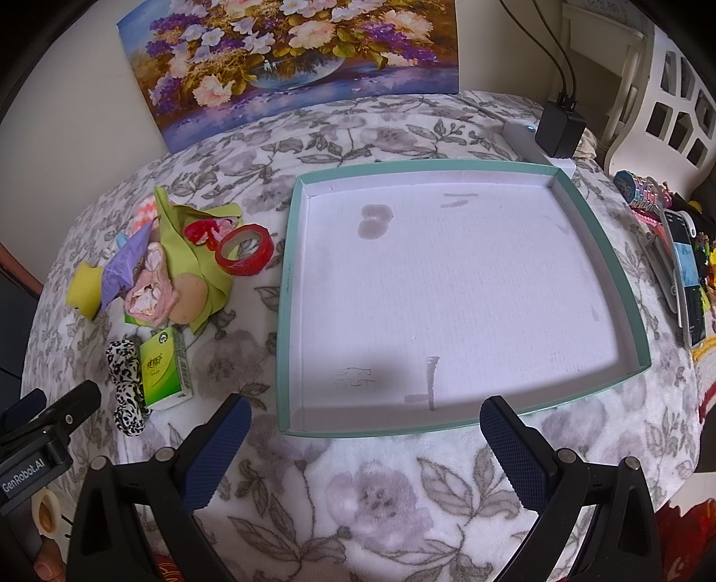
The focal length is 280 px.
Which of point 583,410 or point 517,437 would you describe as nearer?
point 517,437

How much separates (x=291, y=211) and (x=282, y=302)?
0.089m

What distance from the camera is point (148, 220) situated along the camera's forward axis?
0.796 ft

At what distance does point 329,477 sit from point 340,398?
0.187 ft

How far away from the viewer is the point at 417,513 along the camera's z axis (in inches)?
5.73

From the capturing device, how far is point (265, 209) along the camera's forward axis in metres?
0.274

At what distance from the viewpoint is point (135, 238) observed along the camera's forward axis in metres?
0.183

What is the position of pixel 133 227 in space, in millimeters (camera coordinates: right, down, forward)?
(-269, -103, 226)

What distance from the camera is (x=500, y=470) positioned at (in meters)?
0.149

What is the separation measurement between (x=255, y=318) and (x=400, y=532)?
20.1 centimetres

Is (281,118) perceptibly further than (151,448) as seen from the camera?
Yes

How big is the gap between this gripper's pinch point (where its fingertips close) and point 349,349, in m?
0.070

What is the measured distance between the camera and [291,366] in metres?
0.189

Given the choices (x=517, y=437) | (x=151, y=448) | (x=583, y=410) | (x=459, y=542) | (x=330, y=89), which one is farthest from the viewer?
(x=330, y=89)

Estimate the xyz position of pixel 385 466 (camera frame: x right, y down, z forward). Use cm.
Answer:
(1.5, 10.0, 16.2)

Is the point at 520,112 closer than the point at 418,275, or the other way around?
the point at 418,275

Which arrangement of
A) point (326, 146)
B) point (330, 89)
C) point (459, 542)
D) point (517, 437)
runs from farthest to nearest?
point (330, 89) > point (326, 146) > point (459, 542) > point (517, 437)

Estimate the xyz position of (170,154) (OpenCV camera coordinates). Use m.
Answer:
(-0.418, -0.349, 0.410)

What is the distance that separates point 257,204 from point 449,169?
213mm

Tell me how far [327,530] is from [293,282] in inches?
7.47

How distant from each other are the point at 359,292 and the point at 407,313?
4.1 centimetres

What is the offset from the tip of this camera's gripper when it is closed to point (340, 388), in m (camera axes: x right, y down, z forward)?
(-0.017, 0.015, 0.057)

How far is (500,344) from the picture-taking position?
0.184 metres

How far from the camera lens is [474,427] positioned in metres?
0.165

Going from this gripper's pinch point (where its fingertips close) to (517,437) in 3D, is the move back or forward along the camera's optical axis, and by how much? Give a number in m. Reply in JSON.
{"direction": "back", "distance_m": 0.056}

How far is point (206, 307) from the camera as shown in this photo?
0.730 ft

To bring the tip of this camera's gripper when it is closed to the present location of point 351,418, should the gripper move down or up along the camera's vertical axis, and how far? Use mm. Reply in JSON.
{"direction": "down", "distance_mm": 34}
